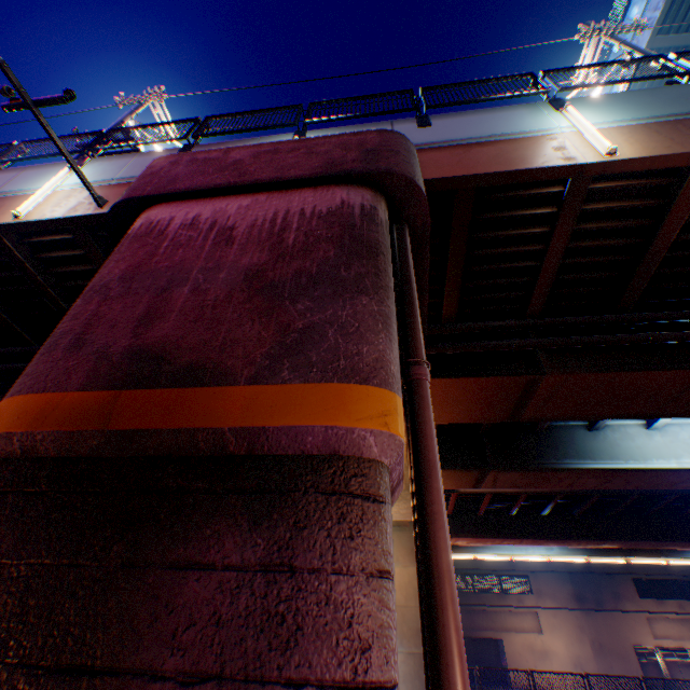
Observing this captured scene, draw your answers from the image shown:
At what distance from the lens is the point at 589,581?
34.3 meters

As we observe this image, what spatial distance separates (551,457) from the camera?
1107 cm

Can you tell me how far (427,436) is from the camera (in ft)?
8.45

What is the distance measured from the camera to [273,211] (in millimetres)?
3947

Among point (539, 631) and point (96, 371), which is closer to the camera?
point (96, 371)

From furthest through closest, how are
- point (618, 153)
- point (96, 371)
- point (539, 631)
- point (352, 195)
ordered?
1. point (539, 631)
2. point (618, 153)
3. point (352, 195)
4. point (96, 371)

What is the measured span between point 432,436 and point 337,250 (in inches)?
75.1

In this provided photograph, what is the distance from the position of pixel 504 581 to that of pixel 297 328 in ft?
147

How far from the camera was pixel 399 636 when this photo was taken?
14.6 meters

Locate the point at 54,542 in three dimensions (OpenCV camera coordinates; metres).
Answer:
(-1.69, 1.15, 2.00)

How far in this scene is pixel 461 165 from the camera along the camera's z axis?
562 centimetres

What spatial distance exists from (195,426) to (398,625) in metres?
17.4

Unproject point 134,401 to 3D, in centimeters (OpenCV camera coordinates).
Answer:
(-152, 41, 250)

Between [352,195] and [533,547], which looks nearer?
[352,195]

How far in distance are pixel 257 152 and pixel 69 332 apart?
3394mm

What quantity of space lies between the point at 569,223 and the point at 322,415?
19.6 feet

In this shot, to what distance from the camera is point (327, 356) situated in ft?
8.34

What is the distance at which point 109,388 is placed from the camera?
8.54 feet

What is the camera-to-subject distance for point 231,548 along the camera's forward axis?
1.87 metres

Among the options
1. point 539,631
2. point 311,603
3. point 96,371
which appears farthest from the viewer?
point 539,631

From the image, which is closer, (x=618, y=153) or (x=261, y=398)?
(x=261, y=398)

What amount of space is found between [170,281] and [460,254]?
16.6ft

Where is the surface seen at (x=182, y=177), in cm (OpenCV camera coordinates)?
(-219, -227, 466)
